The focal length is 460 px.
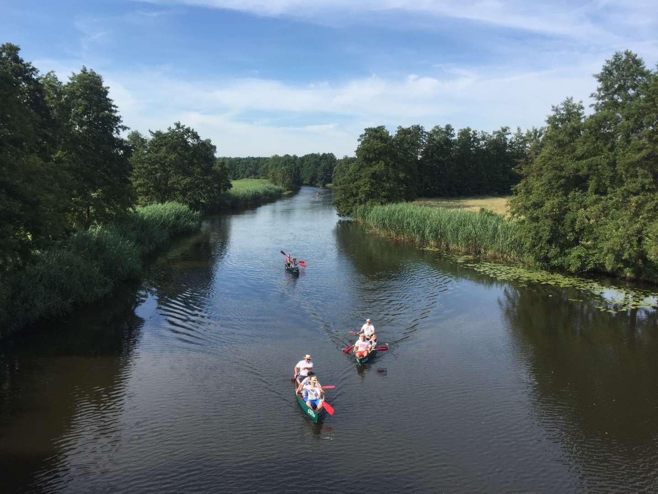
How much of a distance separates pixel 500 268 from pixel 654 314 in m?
11.0

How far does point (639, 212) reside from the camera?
25.7m

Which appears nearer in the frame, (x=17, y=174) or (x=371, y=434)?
(x=371, y=434)

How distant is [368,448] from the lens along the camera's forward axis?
492 inches

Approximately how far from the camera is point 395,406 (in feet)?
48.4

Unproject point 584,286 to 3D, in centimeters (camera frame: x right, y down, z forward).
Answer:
(1606, 249, 2889)

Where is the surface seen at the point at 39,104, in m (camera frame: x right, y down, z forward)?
(-15.61, -7.71, 24.80)

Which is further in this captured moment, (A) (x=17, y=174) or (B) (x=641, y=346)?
(B) (x=641, y=346)

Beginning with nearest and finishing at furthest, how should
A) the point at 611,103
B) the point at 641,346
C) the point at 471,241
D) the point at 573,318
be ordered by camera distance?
the point at 641,346 < the point at 573,318 < the point at 611,103 < the point at 471,241

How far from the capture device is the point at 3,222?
15.0 m

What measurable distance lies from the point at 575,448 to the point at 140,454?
11837 millimetres

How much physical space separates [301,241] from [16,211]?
32.0 metres

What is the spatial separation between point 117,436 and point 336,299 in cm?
1485

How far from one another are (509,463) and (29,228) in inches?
693

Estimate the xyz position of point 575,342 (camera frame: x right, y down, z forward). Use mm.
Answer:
(11036, 4273, 20594)

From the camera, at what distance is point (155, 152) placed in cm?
6153

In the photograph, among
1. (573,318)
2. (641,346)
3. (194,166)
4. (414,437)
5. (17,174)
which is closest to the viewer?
(414,437)

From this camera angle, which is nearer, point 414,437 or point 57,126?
point 414,437

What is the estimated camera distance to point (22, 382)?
1573 cm

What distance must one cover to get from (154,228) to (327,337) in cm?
2657

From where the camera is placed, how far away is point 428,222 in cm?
4306

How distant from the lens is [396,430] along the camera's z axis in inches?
524

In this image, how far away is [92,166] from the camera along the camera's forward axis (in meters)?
31.9
